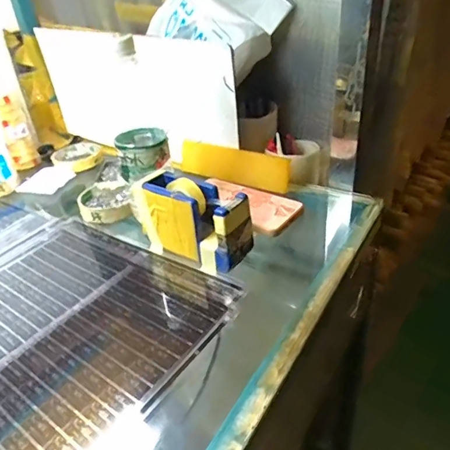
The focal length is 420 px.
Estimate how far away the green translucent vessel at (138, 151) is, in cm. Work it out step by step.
Edge pixels: (119, 157), (168, 146)
True span ≈ 6.3 cm
Apparent span = √((168 - 119)² + (157 - 146)²) = 50 px
Distance from the camera = focal length · true span / apparent span = 420 · 6.3 / 50 = 52.9 cm
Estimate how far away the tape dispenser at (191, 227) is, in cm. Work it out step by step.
Edge pixels: (142, 225), (252, 225)
True span ≈ 12.3 cm
Apparent span = 252 - 142 = 110 px
Distance from the camera = focal length · true span / apparent span = 420 · 12.3 / 110 = 47.0 cm
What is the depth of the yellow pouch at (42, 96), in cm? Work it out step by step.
Edge pixels: (14, 31), (59, 148)
True span ≈ 24.2 cm
Apparent span = √((59 - 14)² + (148 - 31)²) = 125 px
Distance from the camera = focal length · true span / apparent span = 420 · 24.2 / 125 = 81.3 cm
